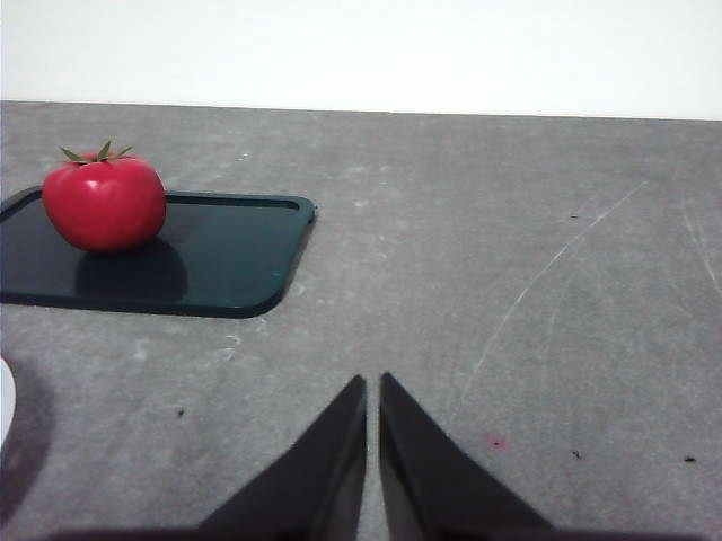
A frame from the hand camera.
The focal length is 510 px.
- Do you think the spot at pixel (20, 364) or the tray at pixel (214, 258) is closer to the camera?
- the spot at pixel (20, 364)
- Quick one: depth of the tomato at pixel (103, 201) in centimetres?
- about 34.2 cm
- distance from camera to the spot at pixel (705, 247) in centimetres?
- about 40.0 cm
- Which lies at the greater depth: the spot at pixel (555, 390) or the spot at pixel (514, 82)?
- the spot at pixel (514, 82)
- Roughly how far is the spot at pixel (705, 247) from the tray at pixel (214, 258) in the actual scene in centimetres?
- about 37.9 cm
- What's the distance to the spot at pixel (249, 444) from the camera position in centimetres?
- about 24.8 cm
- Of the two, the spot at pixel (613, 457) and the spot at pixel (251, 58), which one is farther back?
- the spot at pixel (251, 58)
